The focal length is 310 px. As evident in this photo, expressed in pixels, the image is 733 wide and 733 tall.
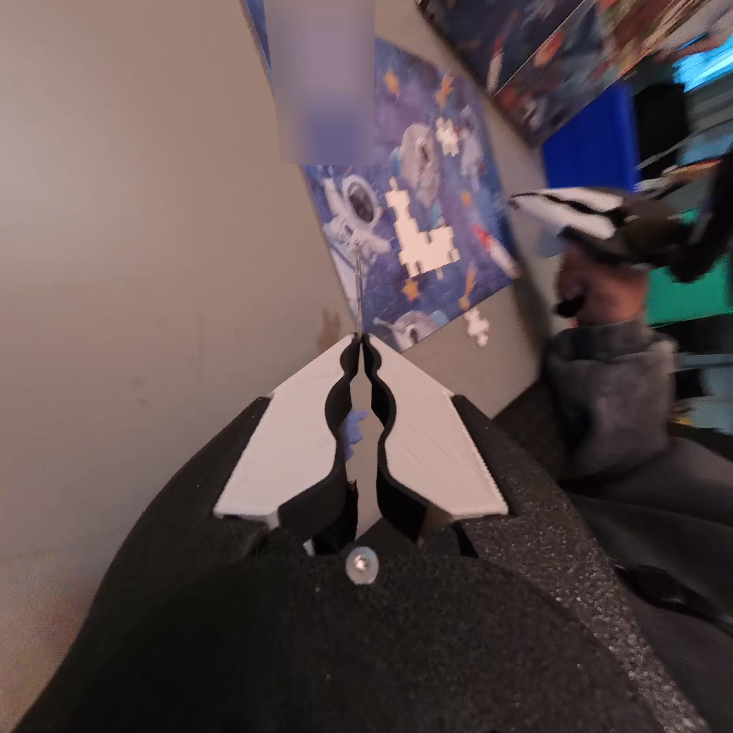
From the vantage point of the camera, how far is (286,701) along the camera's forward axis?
0.126 ft

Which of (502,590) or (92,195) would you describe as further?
(92,195)

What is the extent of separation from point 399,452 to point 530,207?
1.152 feet

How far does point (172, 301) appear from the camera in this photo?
0.120 metres

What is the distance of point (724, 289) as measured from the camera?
104.5cm

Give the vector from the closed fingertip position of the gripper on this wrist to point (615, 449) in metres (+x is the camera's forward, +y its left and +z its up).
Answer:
(0.205, -0.290, -0.111)

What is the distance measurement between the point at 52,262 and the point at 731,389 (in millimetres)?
7041

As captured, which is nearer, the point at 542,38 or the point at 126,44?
the point at 126,44

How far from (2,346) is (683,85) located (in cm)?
415.4

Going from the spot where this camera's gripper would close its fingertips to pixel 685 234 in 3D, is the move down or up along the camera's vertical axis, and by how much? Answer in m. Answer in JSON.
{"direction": "up", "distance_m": 0.111}

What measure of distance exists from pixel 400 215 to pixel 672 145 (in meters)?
4.071

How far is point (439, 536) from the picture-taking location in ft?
0.193

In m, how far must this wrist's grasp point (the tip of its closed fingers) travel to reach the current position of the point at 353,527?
0.109

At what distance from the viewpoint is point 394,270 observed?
0.218m

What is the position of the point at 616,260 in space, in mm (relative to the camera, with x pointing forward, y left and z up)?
(297, -241, 102)

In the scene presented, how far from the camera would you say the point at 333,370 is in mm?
106

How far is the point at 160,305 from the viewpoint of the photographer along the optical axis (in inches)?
4.63

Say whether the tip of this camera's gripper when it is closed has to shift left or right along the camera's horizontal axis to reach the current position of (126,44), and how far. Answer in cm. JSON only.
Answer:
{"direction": "left", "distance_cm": 9.0}

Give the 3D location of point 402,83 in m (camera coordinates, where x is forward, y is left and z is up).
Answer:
(0.241, -0.028, 0.221)

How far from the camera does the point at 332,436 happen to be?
0.266ft

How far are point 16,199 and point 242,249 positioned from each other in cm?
6.9

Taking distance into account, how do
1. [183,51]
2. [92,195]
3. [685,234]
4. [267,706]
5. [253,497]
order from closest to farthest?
[267,706]
[253,497]
[92,195]
[183,51]
[685,234]

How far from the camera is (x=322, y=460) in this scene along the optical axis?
0.244ft

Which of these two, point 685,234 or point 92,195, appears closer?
point 92,195

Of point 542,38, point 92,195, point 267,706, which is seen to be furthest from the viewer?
point 542,38

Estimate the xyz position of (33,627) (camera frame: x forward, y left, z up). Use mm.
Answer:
(90, 97, -76)

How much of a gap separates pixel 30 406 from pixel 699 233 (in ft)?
1.469
